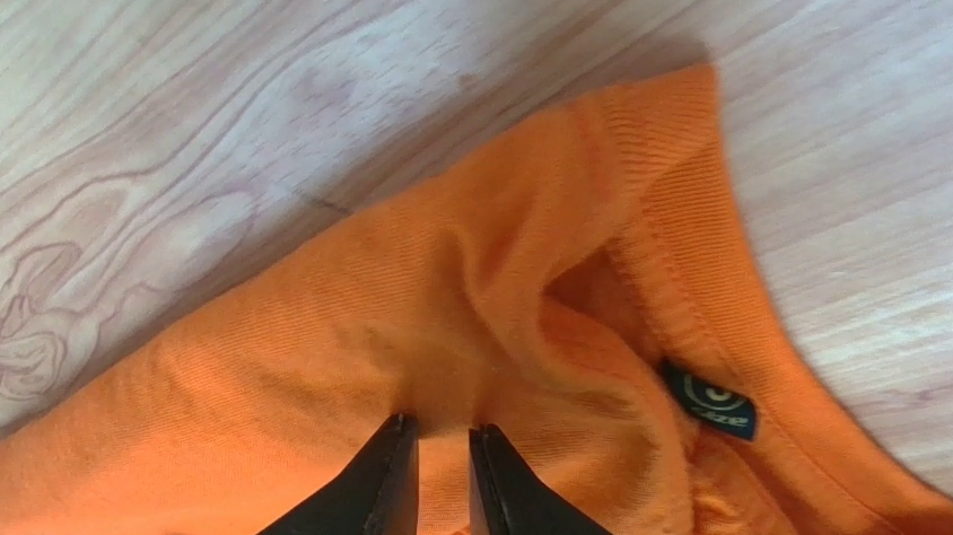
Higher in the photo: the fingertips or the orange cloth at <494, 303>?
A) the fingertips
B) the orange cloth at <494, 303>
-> B
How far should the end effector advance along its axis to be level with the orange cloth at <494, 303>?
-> 7 millimeters.
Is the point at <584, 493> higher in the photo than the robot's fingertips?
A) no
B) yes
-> A
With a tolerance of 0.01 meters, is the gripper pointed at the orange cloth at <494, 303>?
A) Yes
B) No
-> B
